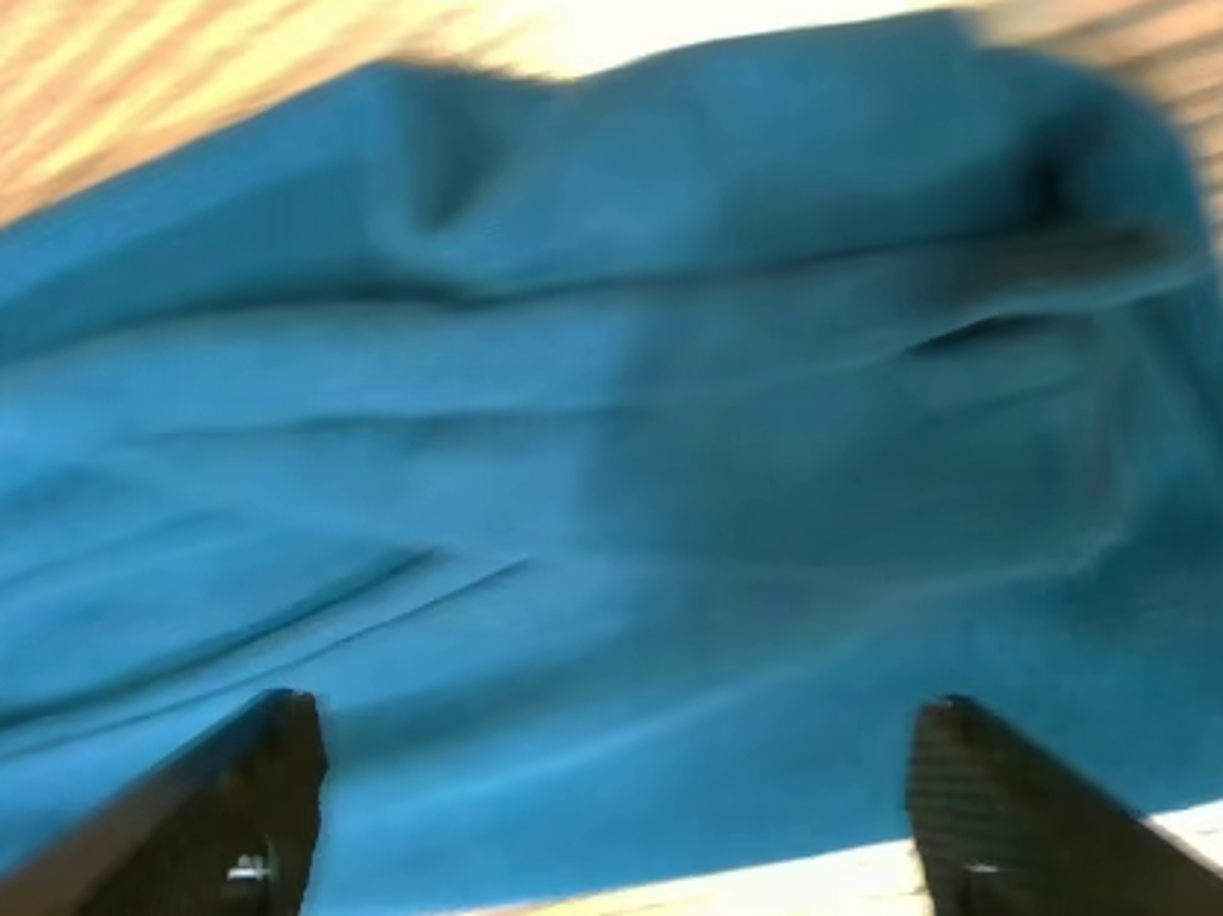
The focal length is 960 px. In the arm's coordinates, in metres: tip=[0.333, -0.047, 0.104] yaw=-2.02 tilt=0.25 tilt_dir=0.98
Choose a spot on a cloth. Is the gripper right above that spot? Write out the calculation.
Cloth: pixel (632, 416)
Spot straight below the gripper: (738, 397)
Offset right in the picture ≈ -0.021 m
Offset up in the picture ≈ -0.006 m
Picture right, in the arm's axes = (cos(yaw), sin(yaw)) = (cos(-2.02), sin(-2.02)) = (-0.434, -0.901)
Picture up, in the arm's axes = (-sin(yaw), cos(yaw)) = (0.901, -0.434)
Move = offset right × picture right + offset up × picture up = -0.021 × (-0.434, -0.901) + (-0.006) × (0.901, -0.434) = (0.004, 0.022) m
New position = tip + move = (0.333, -0.047) + (0.004, 0.022) = (0.337, -0.025) m
Length of the move = √(0.004² + 0.022²) = 0.022 m
Lined up (within 0.02 m)? 0.022 ≥ 0.02, so no
